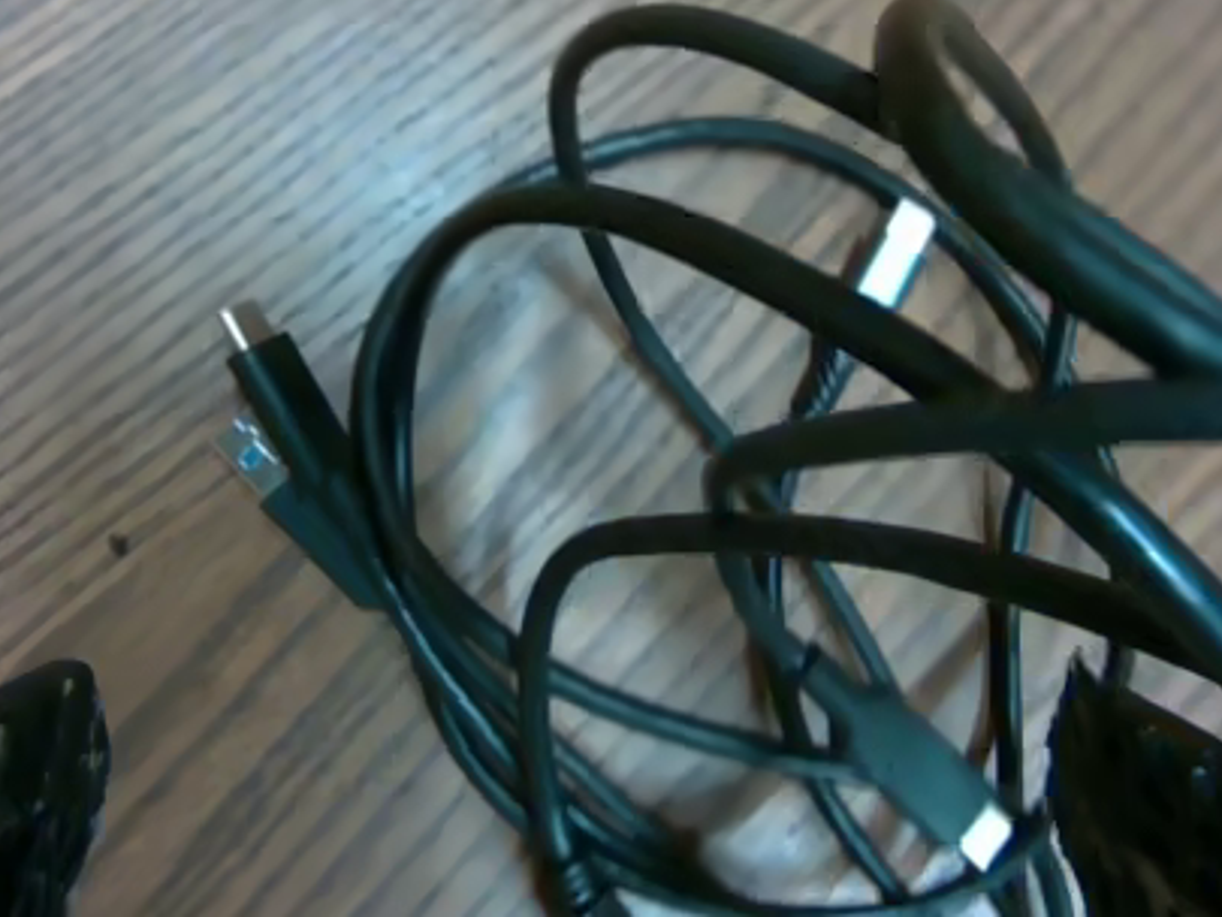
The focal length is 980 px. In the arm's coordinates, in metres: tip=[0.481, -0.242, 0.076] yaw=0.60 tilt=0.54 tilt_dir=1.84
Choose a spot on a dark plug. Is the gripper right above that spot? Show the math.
Dark plug: at (248, 336)
Spot straight below the gripper: (498, 588)
Offset right in the picture ≈ -0.044 m
Offset up in the picture ≈ 0.044 m
Picture right, in the arm's axes = (cos(yaw), sin(yaw)) = (cos(0.60), sin(0.60)) = (0.825, 0.565)
Picture up, in the arm's axes = (-sin(yaw), cos(yaw)) = (-0.565, 0.825)
Move = offset right × picture right + offset up × picture up = -0.044 × (0.825, 0.565) + 0.044 × (-0.565, 0.825) = (-0.061, 0.011) m
Goal = tip + move = (0.481, -0.242) + (-0.061, 0.011) = (0.420, -0.231) m
Length of the move = √((-0.061)² + 0.011²) = 0.062 m
Lined up (within 0.02 m)? 0.062 ≥ 0.02, so no
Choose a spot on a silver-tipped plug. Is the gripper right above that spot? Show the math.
Silver-tipped plug: at (894, 248)
Spot straight below the gripper: (498, 588)
Offset right in the picture ≈ 0.075 m
Offset up in the picture ≈ 0.064 m
Picture right, in the arm's axes = (cos(yaw), sin(yaw)) = (cos(0.60), sin(0.60)) = (0.825, 0.565)
Picture up, in the arm's axes = (-sin(yaw), cos(yaw)) = (-0.565, 0.825)
Move = offset right × picture right + offset up × picture up = 0.075 × (0.825, 0.565) + 0.064 × (-0.565, 0.825) = (0.026, 0.095) m
Goal = tip + move = (0.481, -0.242) + (0.026, 0.095) = (0.507, -0.147) m
Length of the move = √(0.026² + 0.095²) = 0.098 m
Lined up (within 0.02 m)? 0.098 ≥ 0.02, so no
